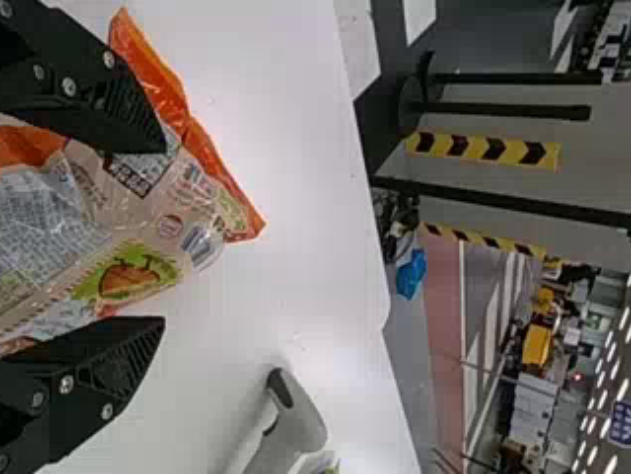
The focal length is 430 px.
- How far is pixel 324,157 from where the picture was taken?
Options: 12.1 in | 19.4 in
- 19.4 in
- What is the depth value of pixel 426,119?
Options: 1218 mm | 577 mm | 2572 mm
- 2572 mm
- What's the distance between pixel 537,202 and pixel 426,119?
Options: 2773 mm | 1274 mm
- 1274 mm
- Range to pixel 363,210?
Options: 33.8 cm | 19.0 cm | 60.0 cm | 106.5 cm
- 60.0 cm
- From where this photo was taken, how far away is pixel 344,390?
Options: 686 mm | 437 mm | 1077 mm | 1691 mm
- 686 mm
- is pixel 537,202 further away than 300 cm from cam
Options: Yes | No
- No
